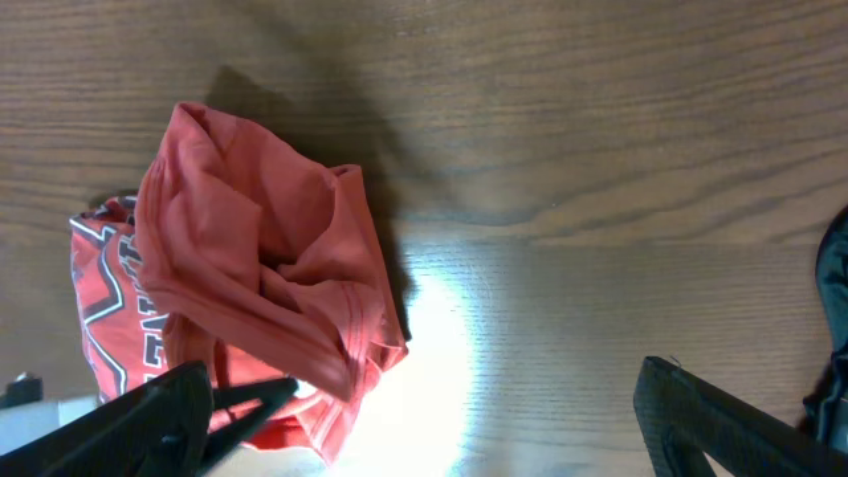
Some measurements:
How far left or right should I steer the arm to line up with the coral cloth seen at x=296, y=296?
(1) 2.7in to the left (2) 2.7in to the right
Answer:
1
How much does the wrist need to advance for the fingertips to be even with the coral cloth?
(1) 5.2in (2) 7.5in
Answer:
1
